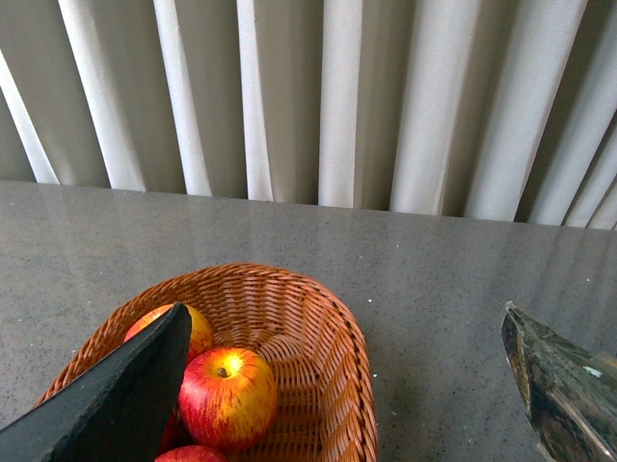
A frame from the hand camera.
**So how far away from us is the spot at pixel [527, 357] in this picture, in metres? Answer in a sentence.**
The z-distance from the camera to the spot at pixel [527, 357] is 0.087 metres.

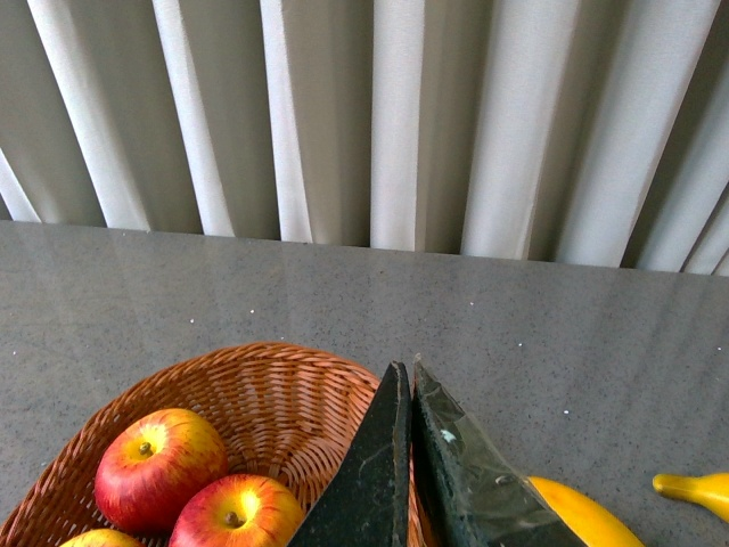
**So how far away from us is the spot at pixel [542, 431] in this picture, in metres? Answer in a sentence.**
The z-distance from the camera to the spot at pixel [542, 431] is 0.383 metres.

